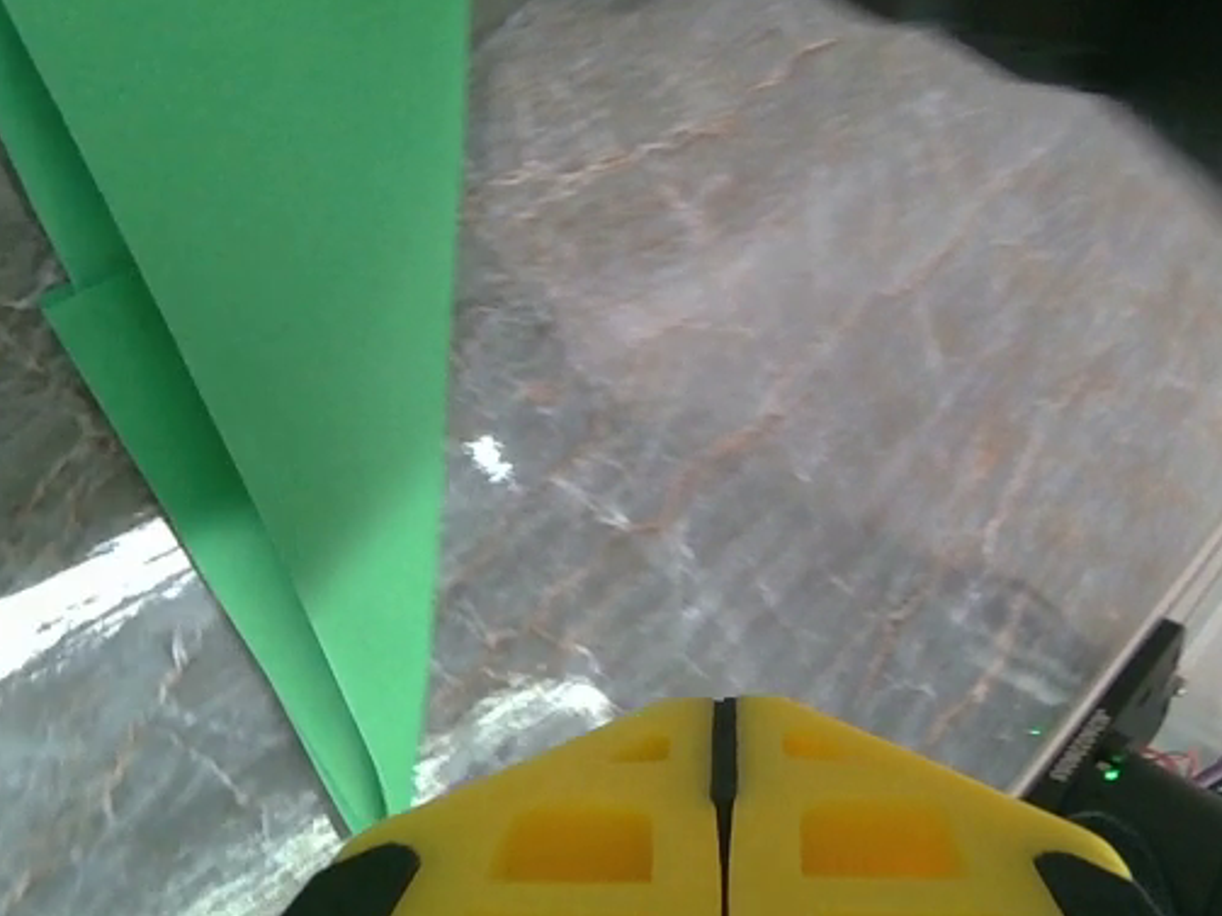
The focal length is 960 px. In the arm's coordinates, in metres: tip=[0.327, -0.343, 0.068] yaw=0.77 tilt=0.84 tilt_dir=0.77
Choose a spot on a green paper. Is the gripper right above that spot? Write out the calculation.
Green paper: at (205, 27)
Where the gripper would land: (431, 545)
Error right in the picture ≈ -0.012 m
Error up in the picture ≈ 0.065 m
Picture right, in the arm's axes = (cos(yaw), sin(yaw)) = (cos(0.77), sin(0.77)) = (0.718, 0.696)
Picture up, in the arm's axes = (-sin(yaw), cos(yaw)) = (-0.696, 0.718)
Move = error right × picture right + error up × picture up = -0.012 × (0.718, 0.696) + 0.065 × (-0.696, 0.718) = (-0.054, 0.038) m
Target = tip + move = (0.327, -0.343) + (-0.054, 0.038) = (0.273, -0.305) m
Length of the move = √((-0.054)² + 0.038²) = 0.066 m
Lined up (within 0.02 m)? 0.066 ≥ 0.02, so no
